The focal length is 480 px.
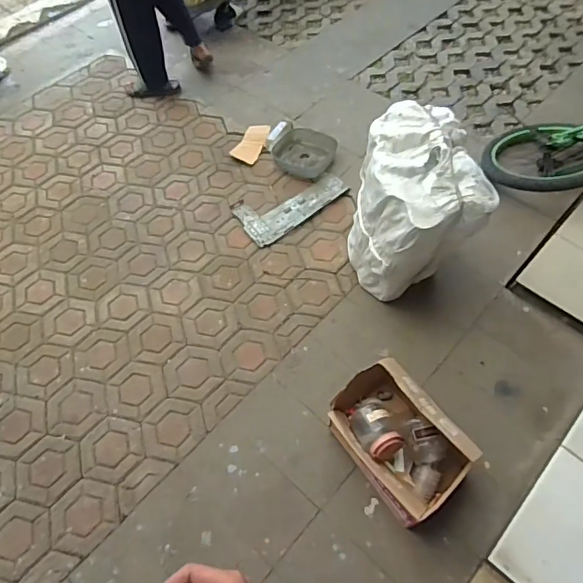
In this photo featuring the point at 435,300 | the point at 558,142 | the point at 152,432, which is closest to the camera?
the point at 152,432

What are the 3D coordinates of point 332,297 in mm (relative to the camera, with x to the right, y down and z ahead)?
(157, 25, 1830)

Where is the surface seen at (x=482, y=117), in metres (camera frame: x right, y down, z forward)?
(0.931, -0.848, 2.355)

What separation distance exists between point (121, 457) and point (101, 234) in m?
0.984

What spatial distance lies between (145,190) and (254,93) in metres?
0.819

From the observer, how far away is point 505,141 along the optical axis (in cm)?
218.2

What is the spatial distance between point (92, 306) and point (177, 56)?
151.4cm

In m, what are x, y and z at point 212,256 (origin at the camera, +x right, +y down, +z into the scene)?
(-0.324, -0.144, 1.971)

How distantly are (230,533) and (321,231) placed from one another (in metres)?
1.175

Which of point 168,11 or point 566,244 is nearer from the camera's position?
point 566,244

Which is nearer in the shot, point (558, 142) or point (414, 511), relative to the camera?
point (414, 511)

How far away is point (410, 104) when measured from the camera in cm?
153.8

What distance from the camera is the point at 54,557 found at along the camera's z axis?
140.7 centimetres

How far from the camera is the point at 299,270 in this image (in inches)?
74.92

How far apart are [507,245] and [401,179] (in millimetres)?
653

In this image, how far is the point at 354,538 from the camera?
1.369 metres

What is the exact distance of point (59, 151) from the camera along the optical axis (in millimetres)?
2361

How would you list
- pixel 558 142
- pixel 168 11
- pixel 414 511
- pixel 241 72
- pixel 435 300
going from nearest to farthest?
pixel 414 511 → pixel 435 300 → pixel 558 142 → pixel 168 11 → pixel 241 72

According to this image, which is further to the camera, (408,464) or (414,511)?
(408,464)

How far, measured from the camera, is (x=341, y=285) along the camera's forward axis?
186.1 centimetres

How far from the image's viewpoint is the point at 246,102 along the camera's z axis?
2.502 meters

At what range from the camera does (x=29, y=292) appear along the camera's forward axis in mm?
1934

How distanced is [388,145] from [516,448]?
3.275 ft
